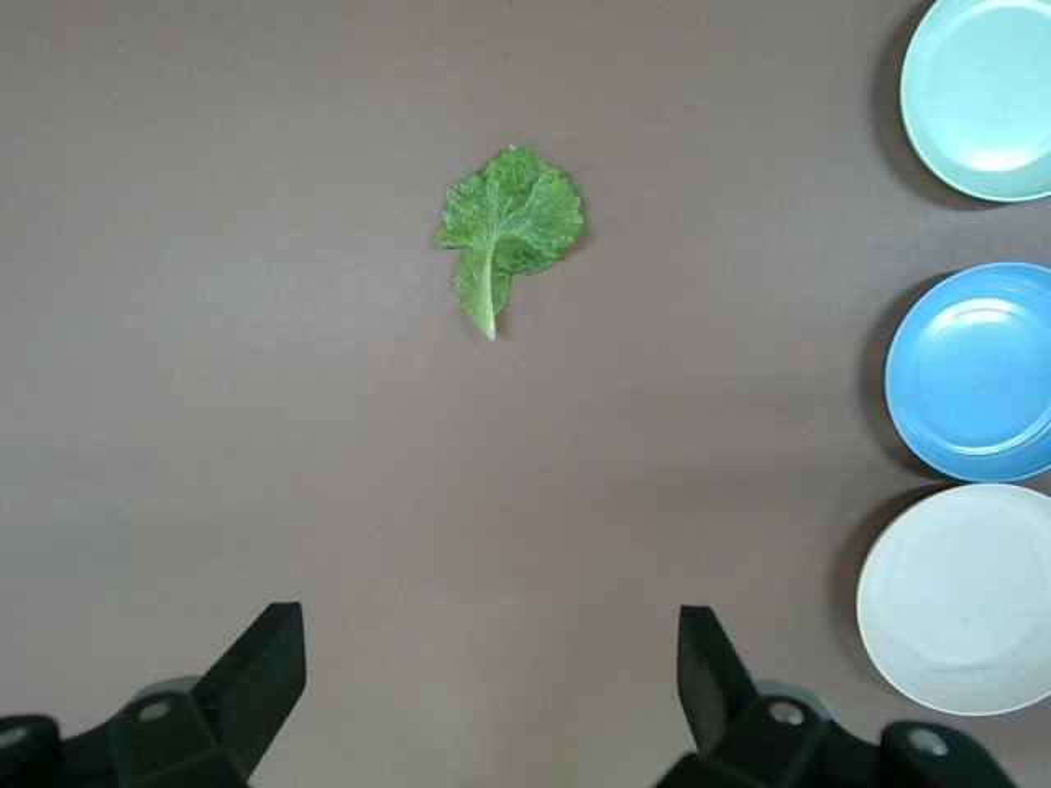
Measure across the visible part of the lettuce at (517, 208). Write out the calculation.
True size ≈ 13.7 cm
Endpoints: (455, 284), (552, 166)
Size in pixels = √((552 - 455)² + (284 - 166)²) = 153 px
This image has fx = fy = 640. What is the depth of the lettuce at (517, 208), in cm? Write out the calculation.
Distance from the camera = focal length · true size / size in pixels = 640 · 13.7 / 153 = 57.3 cm
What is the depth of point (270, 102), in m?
0.583
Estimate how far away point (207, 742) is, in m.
0.094
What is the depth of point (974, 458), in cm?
57.8
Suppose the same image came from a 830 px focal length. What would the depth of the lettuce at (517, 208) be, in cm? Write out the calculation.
Distance from the camera = focal length · true size / size in pixels = 830 · 13.7 / 153 = 74.3 cm
